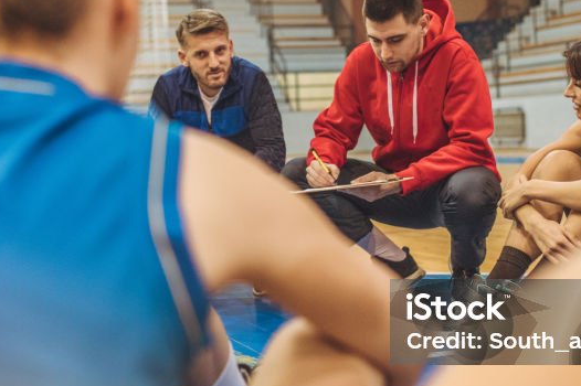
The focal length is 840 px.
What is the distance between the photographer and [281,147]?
4126 millimetres

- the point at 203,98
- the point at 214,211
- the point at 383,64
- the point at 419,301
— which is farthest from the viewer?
the point at 203,98

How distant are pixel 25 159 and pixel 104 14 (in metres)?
0.19

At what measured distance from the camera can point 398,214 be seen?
11.3ft

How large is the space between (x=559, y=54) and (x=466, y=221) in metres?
11.0

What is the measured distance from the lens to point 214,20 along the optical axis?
3.86 m

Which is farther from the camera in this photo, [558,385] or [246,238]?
[246,238]

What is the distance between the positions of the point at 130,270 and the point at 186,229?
5 centimetres

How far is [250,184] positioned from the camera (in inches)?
28.1

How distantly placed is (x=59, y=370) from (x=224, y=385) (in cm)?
58

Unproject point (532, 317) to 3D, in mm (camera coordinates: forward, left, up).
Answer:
(849, -244, -125)

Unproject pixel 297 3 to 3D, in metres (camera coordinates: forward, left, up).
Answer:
(16.14, -0.14, 3.63)

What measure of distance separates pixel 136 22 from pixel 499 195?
8.22 ft

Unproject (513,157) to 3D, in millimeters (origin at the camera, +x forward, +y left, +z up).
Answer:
(10438, -2746, 443)

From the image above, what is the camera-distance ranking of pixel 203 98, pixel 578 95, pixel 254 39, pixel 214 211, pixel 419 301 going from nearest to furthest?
pixel 214 211 < pixel 419 301 < pixel 578 95 < pixel 203 98 < pixel 254 39

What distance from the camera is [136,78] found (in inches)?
365

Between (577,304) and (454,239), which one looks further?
(454,239)

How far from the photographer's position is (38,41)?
2.56 ft

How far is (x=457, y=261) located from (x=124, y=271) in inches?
104

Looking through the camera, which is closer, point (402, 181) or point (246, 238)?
point (246, 238)

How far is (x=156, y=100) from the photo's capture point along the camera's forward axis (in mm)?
4193

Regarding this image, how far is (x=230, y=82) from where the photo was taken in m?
4.10

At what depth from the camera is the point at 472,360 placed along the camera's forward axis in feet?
2.17
